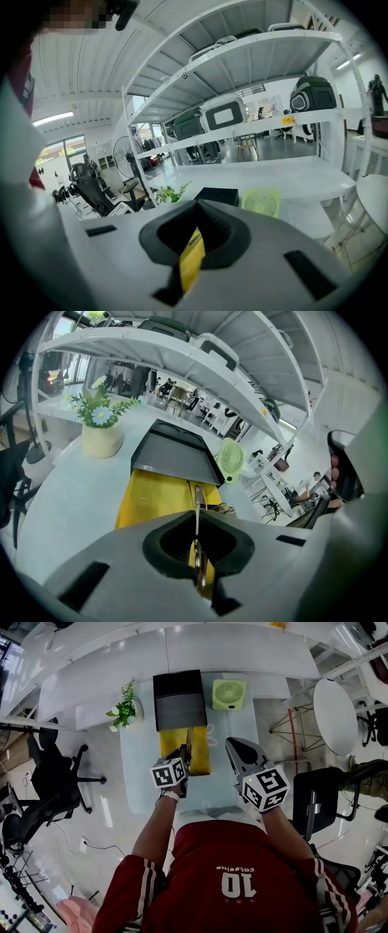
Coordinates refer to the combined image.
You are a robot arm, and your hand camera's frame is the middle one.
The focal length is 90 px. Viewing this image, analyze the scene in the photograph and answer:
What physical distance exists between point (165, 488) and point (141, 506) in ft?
0.23

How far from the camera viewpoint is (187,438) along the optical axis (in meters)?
0.30

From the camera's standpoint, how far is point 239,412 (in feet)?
2.83

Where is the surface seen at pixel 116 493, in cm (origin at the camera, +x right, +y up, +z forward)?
(-15.5, -5.6, 14.4)

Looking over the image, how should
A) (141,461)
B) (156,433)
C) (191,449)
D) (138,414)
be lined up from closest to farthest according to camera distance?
(141,461), (156,433), (191,449), (138,414)

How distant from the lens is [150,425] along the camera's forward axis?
1.408 ft

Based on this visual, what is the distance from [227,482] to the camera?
0.35 metres

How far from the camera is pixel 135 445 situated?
0.27 m

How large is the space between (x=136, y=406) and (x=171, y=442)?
2.092ft

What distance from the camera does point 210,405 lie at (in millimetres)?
4265

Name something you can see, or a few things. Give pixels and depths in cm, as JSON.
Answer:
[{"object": "black box", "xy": [173, 454], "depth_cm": 22.6}, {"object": "yellow container", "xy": [151, 500], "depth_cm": 17.1}]

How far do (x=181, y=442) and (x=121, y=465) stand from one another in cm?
18.3

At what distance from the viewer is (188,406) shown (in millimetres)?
4519

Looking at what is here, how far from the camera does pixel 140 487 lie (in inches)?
6.98

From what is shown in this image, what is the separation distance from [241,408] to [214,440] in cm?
39.0

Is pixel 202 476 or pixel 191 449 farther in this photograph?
pixel 191 449

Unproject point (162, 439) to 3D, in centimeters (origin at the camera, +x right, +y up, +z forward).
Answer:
(-8.9, 7.2, 24.7)

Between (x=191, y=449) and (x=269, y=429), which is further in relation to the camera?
(x=269, y=429)
